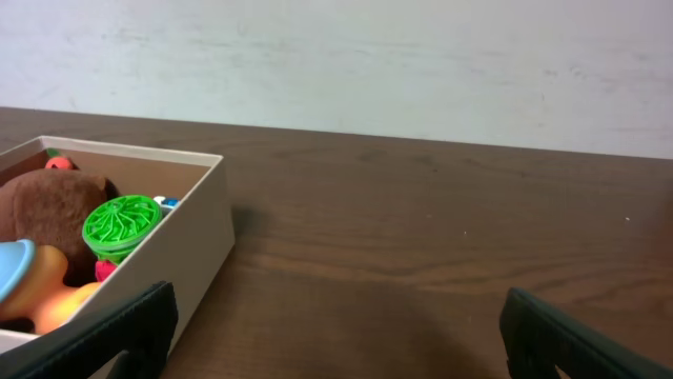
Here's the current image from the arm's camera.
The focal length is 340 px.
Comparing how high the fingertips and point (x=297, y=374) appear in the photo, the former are higher.
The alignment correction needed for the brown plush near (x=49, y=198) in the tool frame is 22 cm left and 4 cm down.
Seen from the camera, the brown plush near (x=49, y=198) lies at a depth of 26 cm.
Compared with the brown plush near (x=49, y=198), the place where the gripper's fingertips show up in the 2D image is lower.
